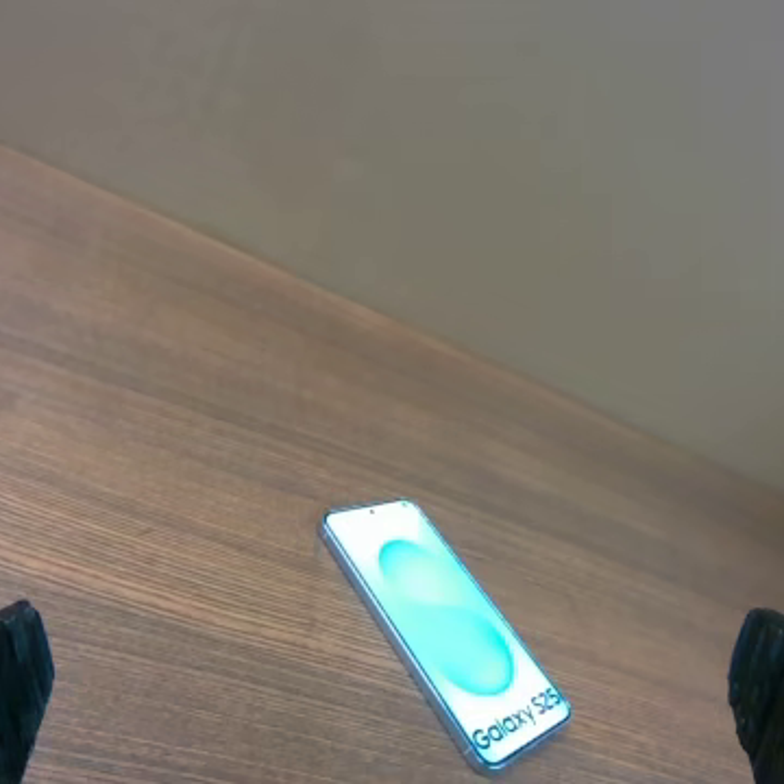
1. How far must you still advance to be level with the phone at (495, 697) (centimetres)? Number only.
16.0
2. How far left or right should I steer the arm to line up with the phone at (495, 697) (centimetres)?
right: 4.4
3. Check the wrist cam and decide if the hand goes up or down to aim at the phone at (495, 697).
down
